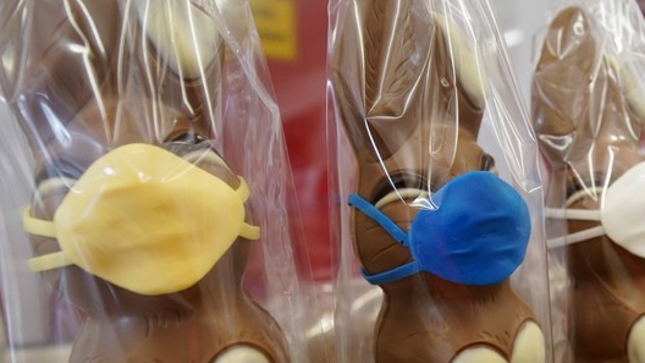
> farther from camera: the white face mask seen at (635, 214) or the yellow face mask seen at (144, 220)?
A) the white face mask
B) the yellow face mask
A
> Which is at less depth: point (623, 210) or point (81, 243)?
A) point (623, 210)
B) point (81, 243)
B
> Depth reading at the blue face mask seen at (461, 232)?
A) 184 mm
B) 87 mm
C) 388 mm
C
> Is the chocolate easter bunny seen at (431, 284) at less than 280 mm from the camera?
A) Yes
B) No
B
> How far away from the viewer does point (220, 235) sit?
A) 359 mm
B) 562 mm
A
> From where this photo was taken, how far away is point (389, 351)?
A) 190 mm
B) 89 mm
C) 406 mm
C
